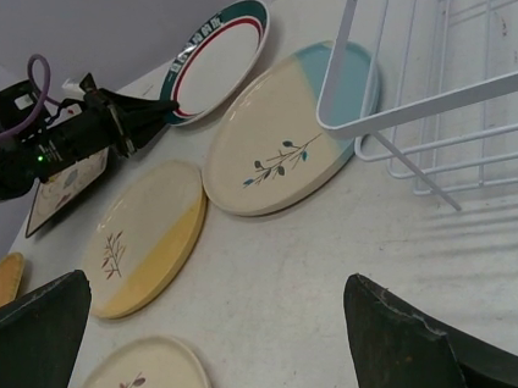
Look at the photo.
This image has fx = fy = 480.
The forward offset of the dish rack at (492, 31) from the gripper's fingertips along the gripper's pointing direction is 10.8in.
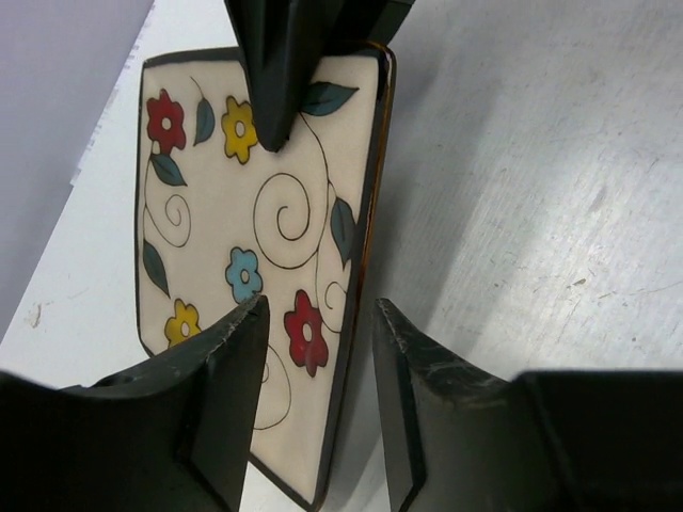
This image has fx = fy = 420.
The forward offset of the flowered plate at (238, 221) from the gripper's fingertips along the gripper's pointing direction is 2.9in.
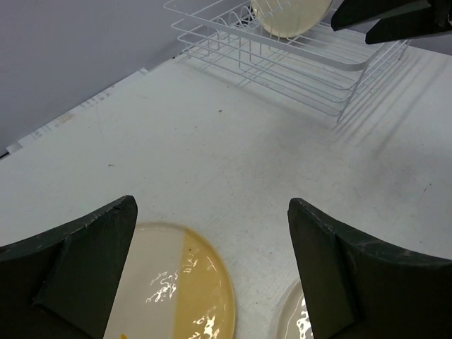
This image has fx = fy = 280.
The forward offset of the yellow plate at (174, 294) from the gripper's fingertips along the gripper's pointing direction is 0.2in.
